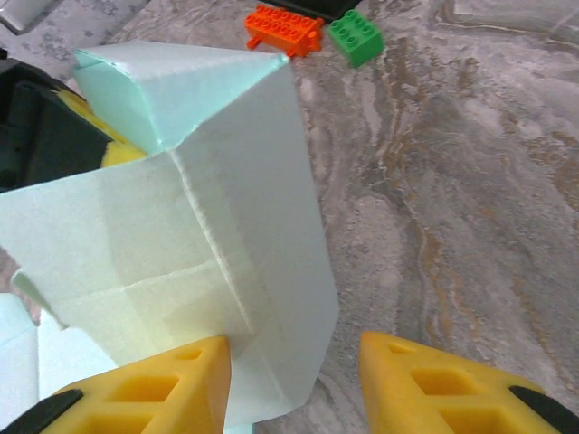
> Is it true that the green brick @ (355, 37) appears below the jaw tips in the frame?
no
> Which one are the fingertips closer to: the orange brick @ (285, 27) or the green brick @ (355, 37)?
green brick
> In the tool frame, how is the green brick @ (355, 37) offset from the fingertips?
right by 5.6 cm; up by 8.3 cm; forward by 27.5 cm
